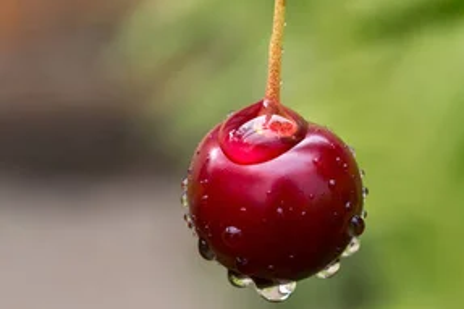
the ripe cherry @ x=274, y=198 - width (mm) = 19
